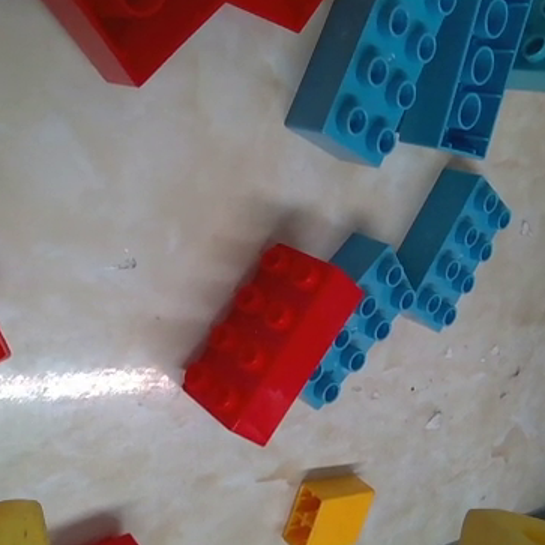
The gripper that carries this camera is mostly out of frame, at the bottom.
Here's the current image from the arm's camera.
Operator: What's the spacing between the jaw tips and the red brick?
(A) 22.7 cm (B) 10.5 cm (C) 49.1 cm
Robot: B
